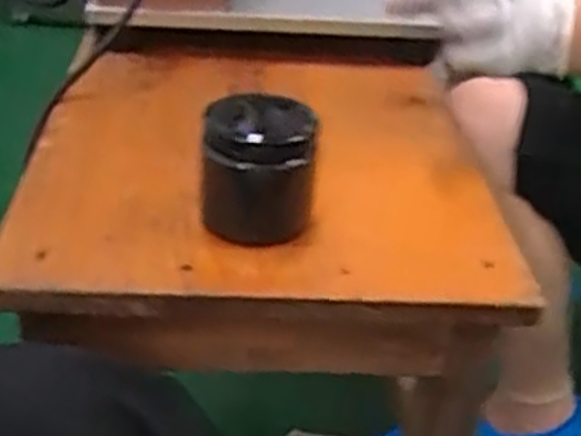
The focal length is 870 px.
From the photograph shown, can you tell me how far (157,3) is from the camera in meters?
0.703

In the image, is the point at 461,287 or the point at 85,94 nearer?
the point at 461,287

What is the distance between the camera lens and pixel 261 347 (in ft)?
1.616

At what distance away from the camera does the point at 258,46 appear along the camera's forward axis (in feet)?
2.396

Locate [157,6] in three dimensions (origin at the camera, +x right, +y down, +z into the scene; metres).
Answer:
(-0.106, -0.167, 0.703)

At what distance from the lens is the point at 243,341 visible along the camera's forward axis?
488 mm

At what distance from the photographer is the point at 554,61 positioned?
25.07 inches

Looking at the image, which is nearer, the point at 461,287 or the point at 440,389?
the point at 461,287

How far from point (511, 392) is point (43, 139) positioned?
0.569m

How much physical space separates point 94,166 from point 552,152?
408 millimetres

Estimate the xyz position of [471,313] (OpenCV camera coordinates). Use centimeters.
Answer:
(9.7, 5.2, 47.0)

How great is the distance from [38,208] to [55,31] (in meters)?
1.701

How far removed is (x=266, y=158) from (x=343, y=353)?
11.9 cm

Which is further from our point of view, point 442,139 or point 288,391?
point 288,391

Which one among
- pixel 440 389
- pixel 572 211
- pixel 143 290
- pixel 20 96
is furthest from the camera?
pixel 20 96

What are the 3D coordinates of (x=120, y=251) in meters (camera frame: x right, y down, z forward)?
(-0.094, 0.018, 0.478)

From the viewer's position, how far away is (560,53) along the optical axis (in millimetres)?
631

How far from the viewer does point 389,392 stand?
94.0cm

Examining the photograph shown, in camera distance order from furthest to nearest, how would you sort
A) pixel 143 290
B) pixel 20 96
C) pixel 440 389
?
pixel 20 96 > pixel 440 389 > pixel 143 290

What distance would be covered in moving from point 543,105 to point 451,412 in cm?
37.5

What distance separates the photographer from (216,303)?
0.459m

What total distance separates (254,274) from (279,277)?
0.014 metres

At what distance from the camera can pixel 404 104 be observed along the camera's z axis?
2.249 feet
